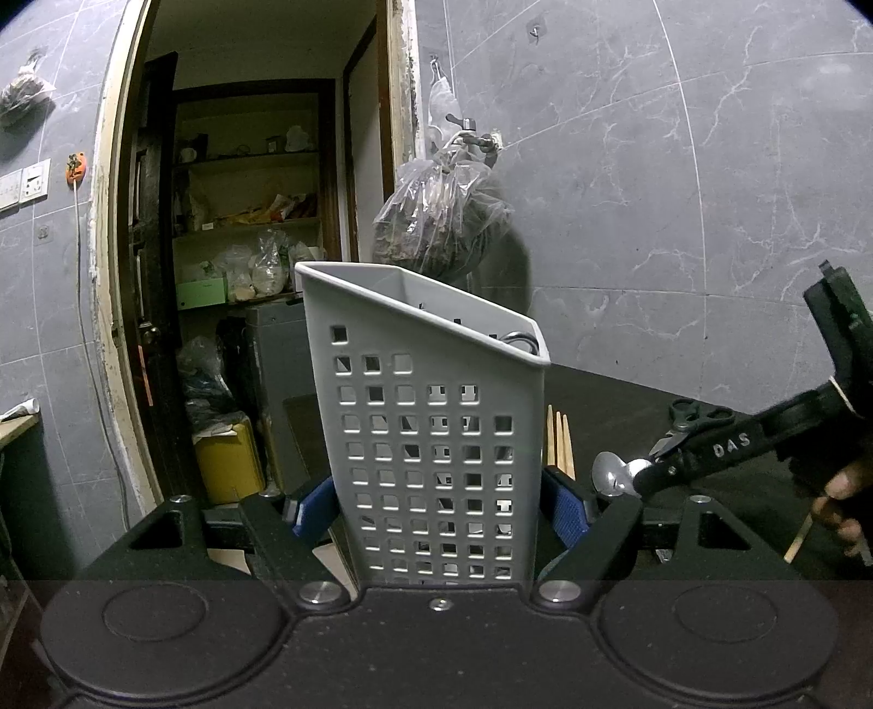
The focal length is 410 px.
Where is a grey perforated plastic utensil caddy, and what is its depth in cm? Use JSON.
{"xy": [431, 437], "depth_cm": 12.2}
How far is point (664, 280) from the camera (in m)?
0.51
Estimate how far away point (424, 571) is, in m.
0.14
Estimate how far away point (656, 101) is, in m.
0.43
